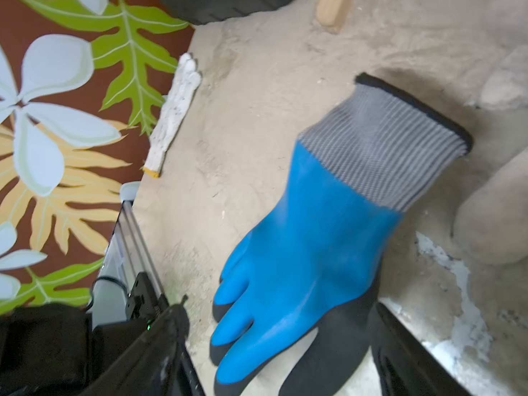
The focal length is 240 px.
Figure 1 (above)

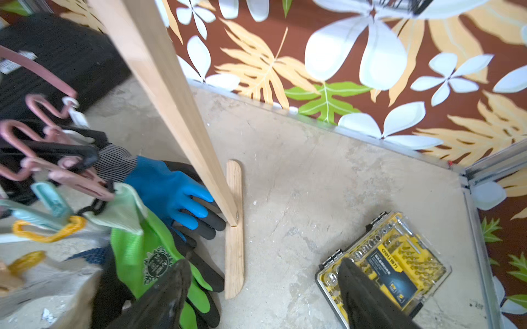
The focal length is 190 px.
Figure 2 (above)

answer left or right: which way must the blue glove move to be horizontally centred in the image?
Right
